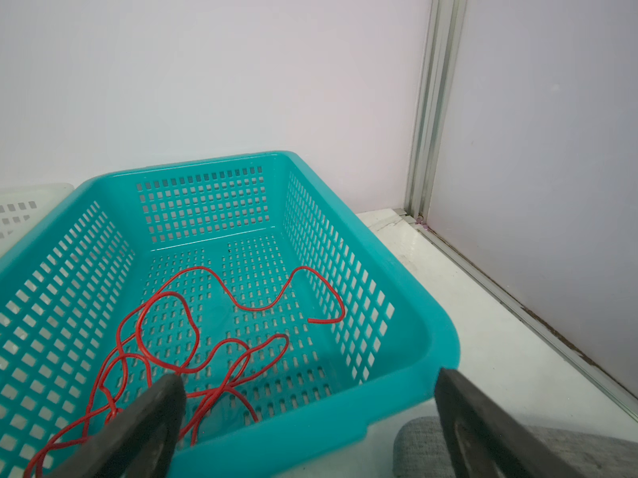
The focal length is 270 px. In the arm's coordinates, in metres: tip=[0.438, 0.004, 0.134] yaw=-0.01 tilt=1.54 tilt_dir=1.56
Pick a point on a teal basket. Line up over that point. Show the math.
Teal basket: at (248, 216)
Where the gripper would land: (306, 410)
Error right in the picture ~ -0.087 m
Error up in the picture ~ 0.304 m
Picture right, in the arm's axes = (cos(yaw), sin(yaw)) = (cos(-0.01), sin(-0.01)) = (1.000, -0.010)
Picture up, in the arm's axes = (-sin(yaw), cos(yaw)) = (0.010, 1.000)
Move = error right * picture right + error up * picture up = -0.087 * (1.000, -0.010) + 0.304 * (0.010, 1.000) = (-0.084, 0.305) m
Goal = tip + move = (0.438, 0.004) + (-0.084, 0.305) = (0.354, 0.309) m
Length of the move = sqrt((-0.084)**2 + 0.305**2) = 0.316 m
Already lined up (within 0.02 m)? 0.316 >= 0.02, so no
